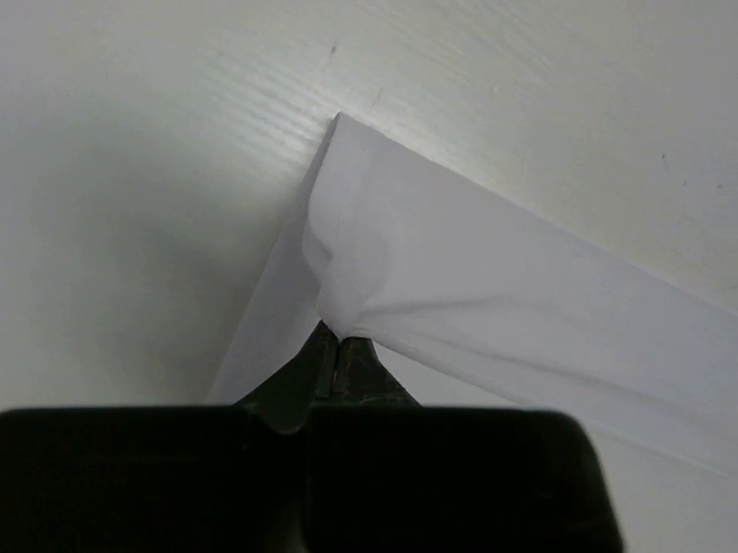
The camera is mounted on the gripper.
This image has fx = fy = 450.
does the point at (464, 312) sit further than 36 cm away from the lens no
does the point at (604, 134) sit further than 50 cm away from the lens no
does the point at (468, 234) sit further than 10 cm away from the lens yes
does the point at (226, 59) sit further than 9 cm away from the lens yes
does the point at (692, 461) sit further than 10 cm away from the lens yes
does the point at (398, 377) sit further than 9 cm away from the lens yes
